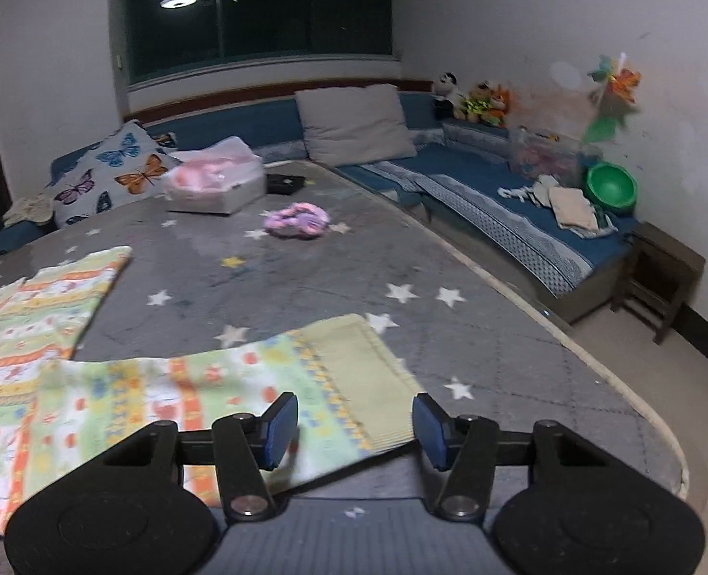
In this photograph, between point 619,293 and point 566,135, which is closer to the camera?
point 619,293

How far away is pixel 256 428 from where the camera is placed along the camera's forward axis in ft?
0.30

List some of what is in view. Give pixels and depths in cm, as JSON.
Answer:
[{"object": "blue sofa", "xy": [475, 183], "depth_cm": 151.6}, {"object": "green bowl", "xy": [611, 187], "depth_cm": 128.7}]

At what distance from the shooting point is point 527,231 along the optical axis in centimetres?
114.5

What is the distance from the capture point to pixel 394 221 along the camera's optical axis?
39.1 centimetres

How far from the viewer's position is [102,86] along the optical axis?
1362mm

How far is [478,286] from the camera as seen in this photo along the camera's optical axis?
0.28m

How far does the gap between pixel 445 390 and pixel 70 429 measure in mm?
235

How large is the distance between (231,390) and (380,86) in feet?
7.00

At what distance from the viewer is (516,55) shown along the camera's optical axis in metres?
1.60

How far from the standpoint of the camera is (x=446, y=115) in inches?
83.19

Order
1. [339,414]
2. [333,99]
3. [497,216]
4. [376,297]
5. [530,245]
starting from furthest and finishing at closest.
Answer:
[333,99] > [497,216] > [530,245] > [376,297] > [339,414]

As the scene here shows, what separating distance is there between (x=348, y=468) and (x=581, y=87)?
1.98 m

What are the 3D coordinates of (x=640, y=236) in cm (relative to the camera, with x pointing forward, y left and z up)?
(110.1, -116.0, 23.5)

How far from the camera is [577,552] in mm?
34

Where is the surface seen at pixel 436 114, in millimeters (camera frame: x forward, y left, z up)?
(2139, -543, 1156)

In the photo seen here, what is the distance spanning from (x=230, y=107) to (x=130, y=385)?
1.93 meters

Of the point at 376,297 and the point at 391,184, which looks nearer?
the point at 376,297
